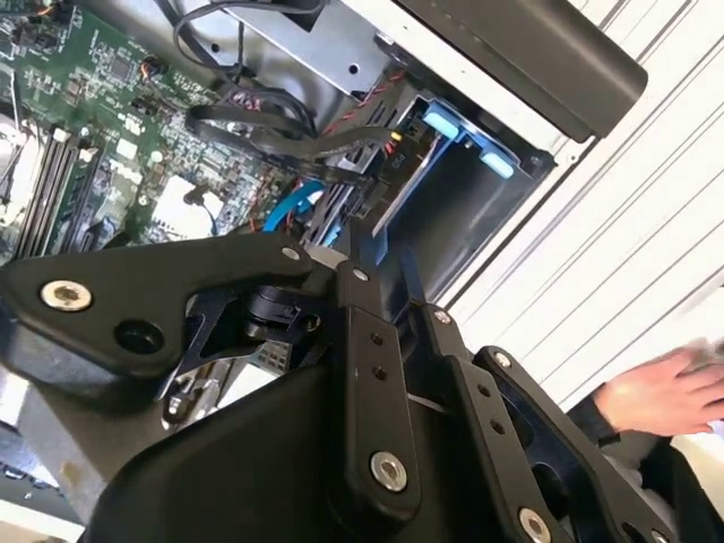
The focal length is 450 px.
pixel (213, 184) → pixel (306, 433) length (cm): 31.7
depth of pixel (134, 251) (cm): 8.3
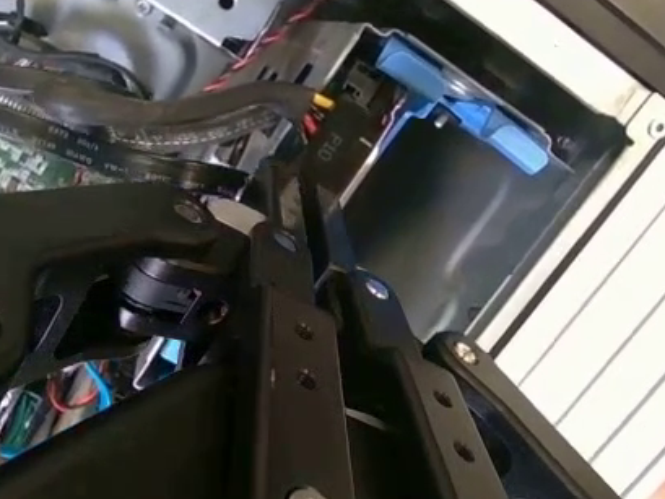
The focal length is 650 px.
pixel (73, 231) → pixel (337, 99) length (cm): 8.5
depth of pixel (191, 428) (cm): 7.8
